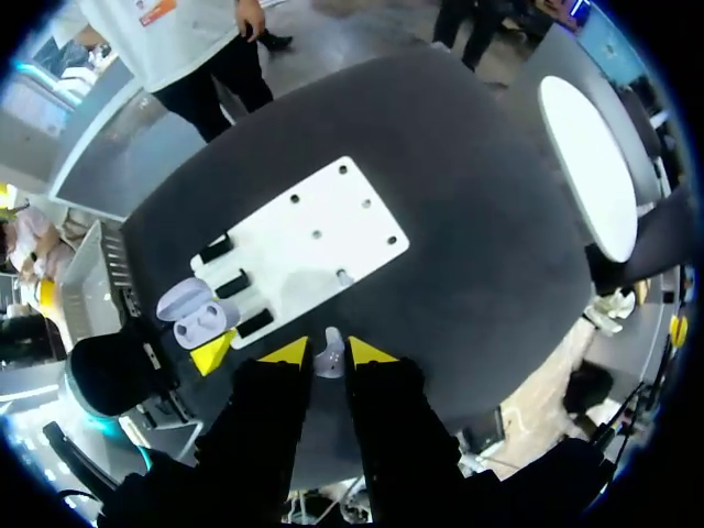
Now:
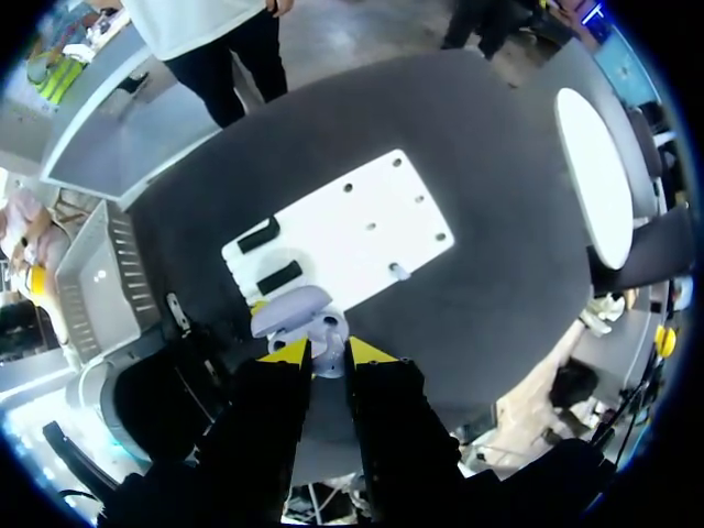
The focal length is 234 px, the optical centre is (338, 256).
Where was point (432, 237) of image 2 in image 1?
[384, 240]
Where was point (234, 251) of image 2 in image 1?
[199, 263]
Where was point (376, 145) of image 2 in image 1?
[326, 155]
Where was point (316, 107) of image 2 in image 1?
[271, 125]
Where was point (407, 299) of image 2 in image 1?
[359, 306]
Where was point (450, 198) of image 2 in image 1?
[403, 200]
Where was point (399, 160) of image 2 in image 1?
[345, 166]
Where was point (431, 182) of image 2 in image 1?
[381, 186]
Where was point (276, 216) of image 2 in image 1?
[231, 230]
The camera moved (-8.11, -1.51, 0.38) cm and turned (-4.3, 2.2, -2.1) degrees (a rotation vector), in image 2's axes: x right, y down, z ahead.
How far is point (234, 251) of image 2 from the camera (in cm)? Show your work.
Match in image 1: (199, 263)
Lens distortion: too large to triangulate
Depth ≈ 30.2 cm
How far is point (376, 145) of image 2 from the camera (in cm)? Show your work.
Match in image 1: (326, 155)
Lens distortion: too large to triangulate
Depth ≈ 31.0 cm
